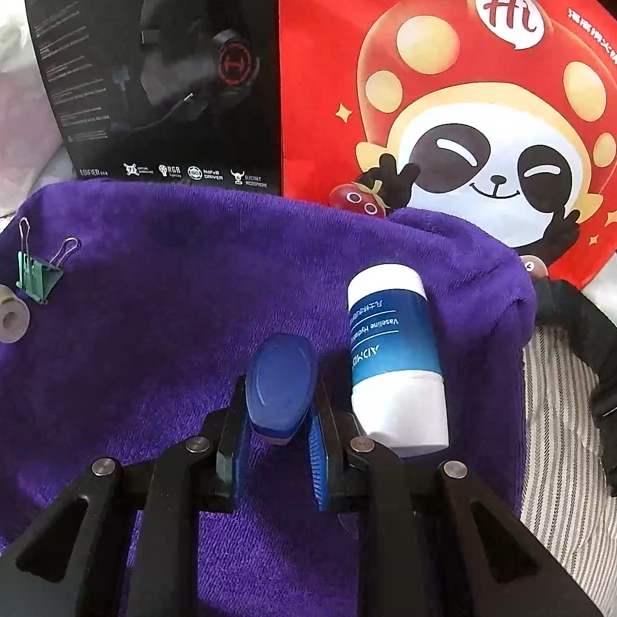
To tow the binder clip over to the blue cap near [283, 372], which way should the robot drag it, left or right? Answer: right
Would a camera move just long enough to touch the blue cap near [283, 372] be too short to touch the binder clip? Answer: yes
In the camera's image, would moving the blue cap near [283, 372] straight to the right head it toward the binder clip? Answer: no
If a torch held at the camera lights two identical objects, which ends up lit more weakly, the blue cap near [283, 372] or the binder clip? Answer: the binder clip
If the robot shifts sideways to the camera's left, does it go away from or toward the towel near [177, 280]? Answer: toward
